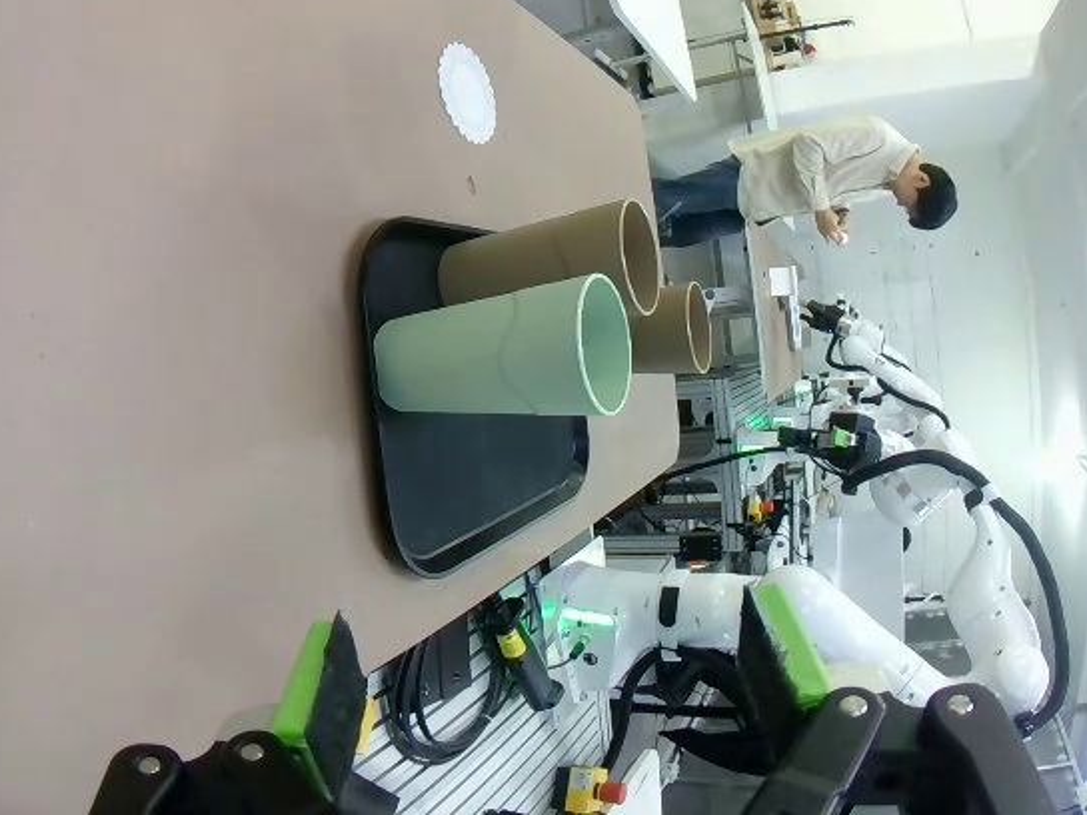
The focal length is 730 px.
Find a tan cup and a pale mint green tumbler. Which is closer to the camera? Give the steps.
Tan cup: at (606, 240), depth ≈ 48.6 cm
Pale mint green tumbler: at (544, 350), depth ≈ 40.8 cm
Compare the depths: 40.8 < 48.6
Answer: pale mint green tumbler
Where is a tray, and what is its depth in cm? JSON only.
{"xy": [464, 480], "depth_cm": 57.2}
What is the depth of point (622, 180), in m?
1.006
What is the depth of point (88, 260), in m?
0.299
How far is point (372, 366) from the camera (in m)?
0.479
